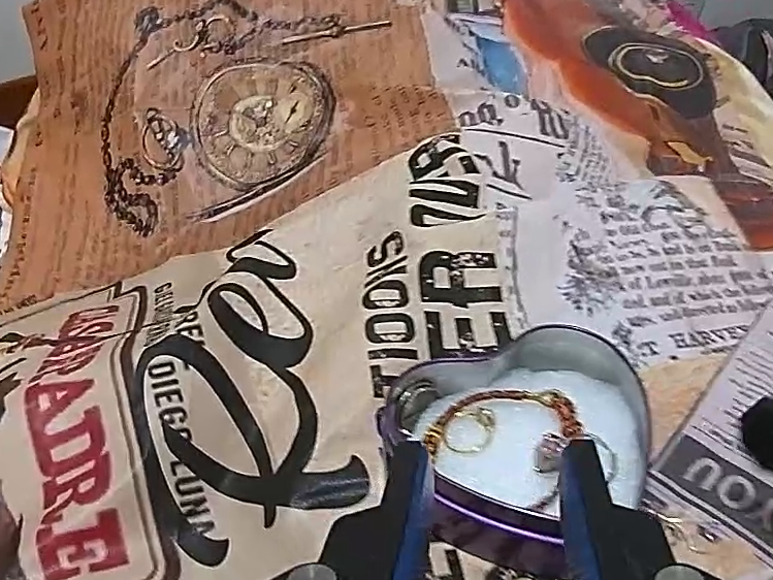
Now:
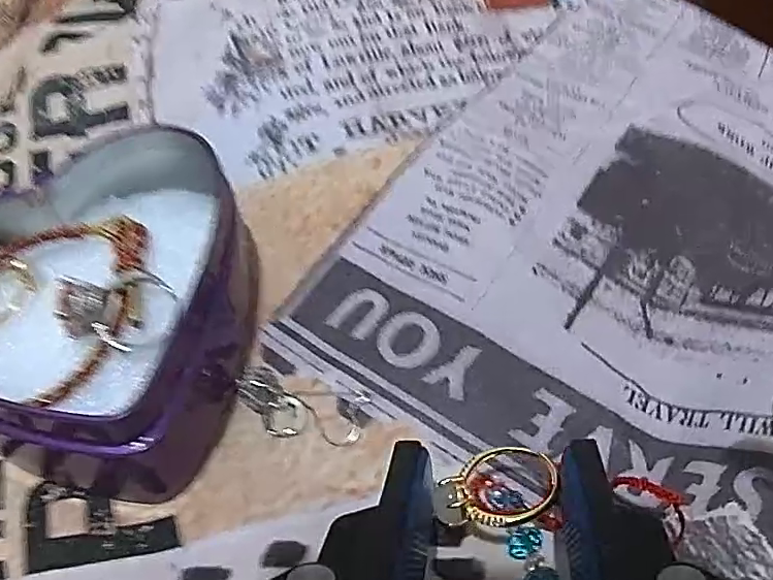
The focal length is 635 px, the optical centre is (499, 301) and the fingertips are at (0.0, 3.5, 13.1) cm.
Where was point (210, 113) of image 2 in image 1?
[570, 309]
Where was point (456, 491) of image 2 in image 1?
out of view
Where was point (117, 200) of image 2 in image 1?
[531, 373]
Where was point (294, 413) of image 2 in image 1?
[669, 532]
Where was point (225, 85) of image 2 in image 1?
[577, 287]
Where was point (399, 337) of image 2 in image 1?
[731, 490]
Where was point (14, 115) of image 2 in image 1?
[401, 275]
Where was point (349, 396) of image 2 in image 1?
[704, 524]
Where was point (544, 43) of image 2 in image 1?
out of view
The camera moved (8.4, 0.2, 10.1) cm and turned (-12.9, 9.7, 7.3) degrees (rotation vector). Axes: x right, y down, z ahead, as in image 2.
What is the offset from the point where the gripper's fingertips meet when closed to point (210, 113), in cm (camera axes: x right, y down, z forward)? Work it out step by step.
Match in image 1: (570, 309)
Lens distortion: too large to triangulate
Depth ≈ 20.7 cm
Right of the camera ≈ -10.5 cm
Down from the camera ≈ -6.9 cm
From the fingertips = (right, down, depth) - fingertips = (-10.5, -6.9, 20.7) - (0.0, 3.5, 13.1) = (-10.5, -10.4, 7.6) cm
Would the fingertips close on that exact spot? no
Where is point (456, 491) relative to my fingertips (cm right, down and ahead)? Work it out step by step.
Match in image 1: out of view, so can't triangulate
Depth ≈ 13.9 cm
Right of the camera ≈ -1.0 cm
Down from the camera ≈ 4.3 cm
From the fingertips = (right, down, depth) - fingertips = (-1.0, 4.3, 13.9) - (0.0, 3.5, 13.1) = (-1.0, 0.8, 0.8) cm
Would the fingertips close on that exact spot? maybe
